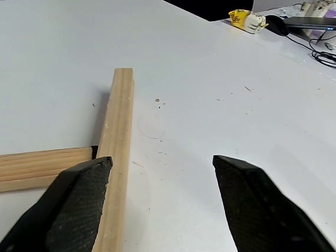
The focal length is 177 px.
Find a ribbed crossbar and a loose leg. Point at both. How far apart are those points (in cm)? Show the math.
Ribbed crossbar: at (22, 167), depth: about 13.0 cm
Loose leg: at (117, 131), depth: about 15.0 cm
Offset in the image plane: about 7.0 cm
Depth offset = 15.0 - 13.0 = 2.0 cm
Total distance = sqrt(offset in the image plane^2 + depth offset^2) = sqrt(7.0^2 + 2.0^2) = 7.3 cm
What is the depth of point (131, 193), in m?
0.146
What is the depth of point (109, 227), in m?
0.105
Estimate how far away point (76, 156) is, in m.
0.141
